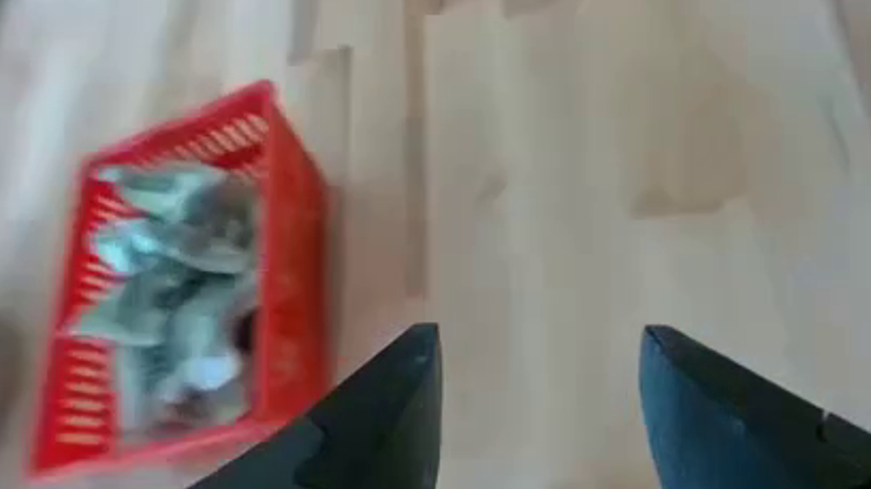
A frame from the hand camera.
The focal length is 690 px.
> Edge to edge, how wide is the red basket?
[1] 0.241 m
[2] 0.350 m
[3] 0.114 m
[4] 0.166 m
3
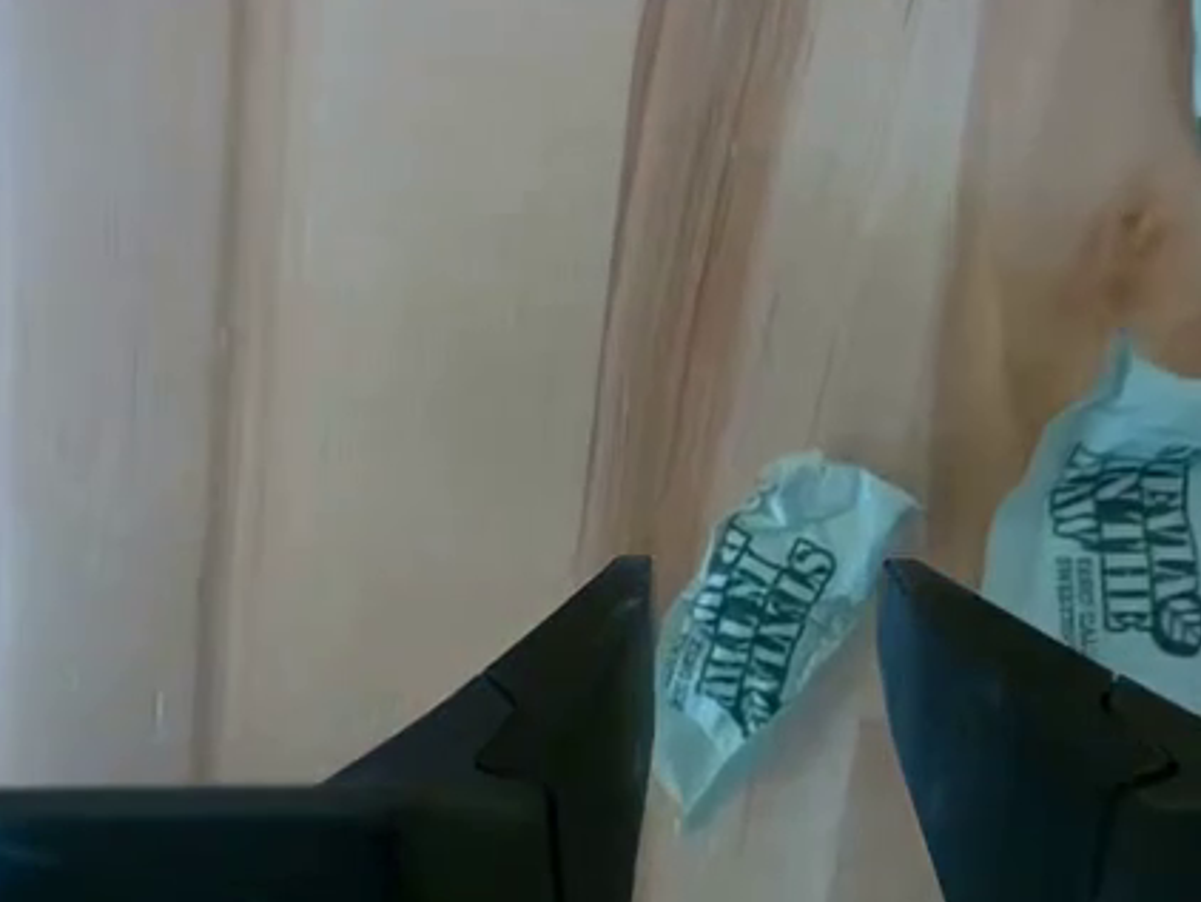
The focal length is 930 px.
> Edge to edge, how wide is the pale green wrapper seen at <769, 604>?
[1] 0.098 m
[2] 0.021 m
[3] 0.035 m
[4] 0.059 m
2
